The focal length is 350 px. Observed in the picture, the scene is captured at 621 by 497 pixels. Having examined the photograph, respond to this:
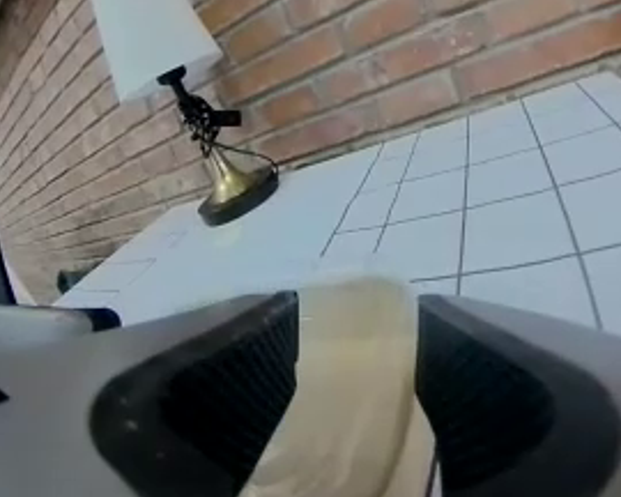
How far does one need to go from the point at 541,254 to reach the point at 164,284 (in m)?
0.39

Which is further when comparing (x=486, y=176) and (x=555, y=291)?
(x=486, y=176)

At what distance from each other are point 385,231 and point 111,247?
1.06 m

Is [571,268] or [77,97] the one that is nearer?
[571,268]

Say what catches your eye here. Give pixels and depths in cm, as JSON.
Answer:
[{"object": "container", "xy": [334, 378], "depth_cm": 20.0}]

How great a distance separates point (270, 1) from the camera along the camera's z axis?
15.89 inches

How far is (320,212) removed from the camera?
368 millimetres

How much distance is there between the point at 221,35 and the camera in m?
0.47

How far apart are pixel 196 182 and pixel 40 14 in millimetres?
606

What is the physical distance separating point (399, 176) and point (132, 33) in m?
0.37

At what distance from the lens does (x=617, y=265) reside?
139 millimetres

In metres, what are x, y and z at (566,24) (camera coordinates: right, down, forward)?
(0.300, -0.240, 0.279)

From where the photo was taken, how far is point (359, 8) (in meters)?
0.36

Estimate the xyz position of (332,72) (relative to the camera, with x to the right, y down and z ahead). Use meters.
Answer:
(0.028, -0.241, 0.439)

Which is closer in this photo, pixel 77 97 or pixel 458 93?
pixel 458 93

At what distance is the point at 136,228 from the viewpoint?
934 mm

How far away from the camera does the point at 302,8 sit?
15.48 inches

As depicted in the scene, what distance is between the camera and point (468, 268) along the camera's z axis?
0.660ft
